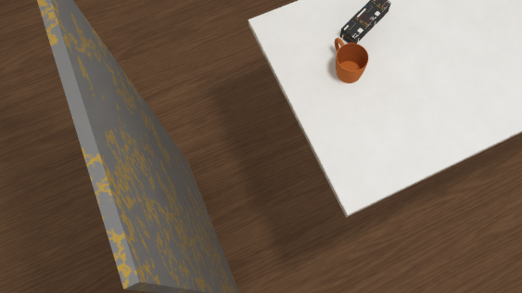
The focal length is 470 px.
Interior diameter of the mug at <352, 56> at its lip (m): 0.073 meters
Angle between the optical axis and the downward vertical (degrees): 19 deg
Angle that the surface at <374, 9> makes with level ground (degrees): 1 deg
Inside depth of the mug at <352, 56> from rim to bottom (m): 0.075 meters
